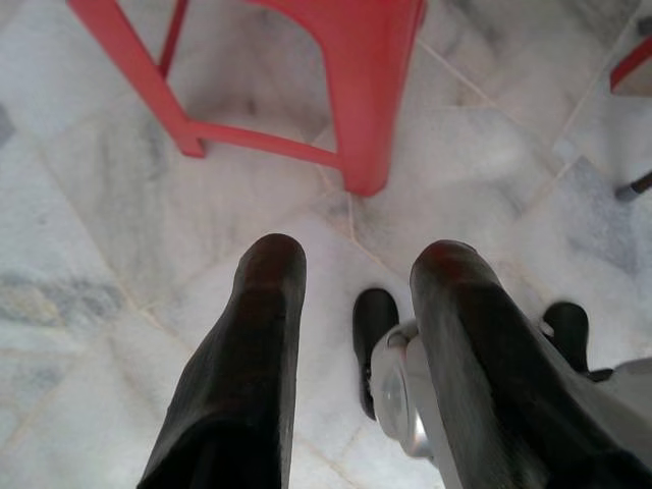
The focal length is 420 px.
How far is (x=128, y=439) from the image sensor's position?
25.48 inches

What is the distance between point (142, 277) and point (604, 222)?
73.2 centimetres

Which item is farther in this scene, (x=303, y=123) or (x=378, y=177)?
(x=303, y=123)

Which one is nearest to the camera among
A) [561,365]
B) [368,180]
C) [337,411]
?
[561,365]

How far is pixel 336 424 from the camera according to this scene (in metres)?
0.64

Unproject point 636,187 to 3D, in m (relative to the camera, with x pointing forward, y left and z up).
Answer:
(0.619, -0.461, 0.088)

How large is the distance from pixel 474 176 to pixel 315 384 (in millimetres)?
408

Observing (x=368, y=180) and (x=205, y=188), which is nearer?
(x=368, y=180)

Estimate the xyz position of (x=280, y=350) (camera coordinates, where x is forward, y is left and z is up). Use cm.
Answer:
(6.5, 0.8, -1.6)

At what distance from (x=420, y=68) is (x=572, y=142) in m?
0.27

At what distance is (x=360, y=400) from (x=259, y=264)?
600 mm

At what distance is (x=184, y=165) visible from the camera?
661 mm

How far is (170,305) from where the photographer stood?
0.65 m

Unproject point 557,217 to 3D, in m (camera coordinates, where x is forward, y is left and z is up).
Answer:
(0.649, -0.358, 0.045)

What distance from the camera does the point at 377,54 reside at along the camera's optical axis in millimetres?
276

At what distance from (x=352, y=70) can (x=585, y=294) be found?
55.2 cm

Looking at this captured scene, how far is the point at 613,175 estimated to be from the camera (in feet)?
2.13

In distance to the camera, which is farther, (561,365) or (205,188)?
(205,188)

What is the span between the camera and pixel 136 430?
64.7cm

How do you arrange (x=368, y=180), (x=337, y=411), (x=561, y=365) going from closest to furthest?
(x=561, y=365)
(x=368, y=180)
(x=337, y=411)

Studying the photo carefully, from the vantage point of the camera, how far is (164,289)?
65.4 centimetres

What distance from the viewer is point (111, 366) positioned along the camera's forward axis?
2.140 ft

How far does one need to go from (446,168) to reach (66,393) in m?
0.70
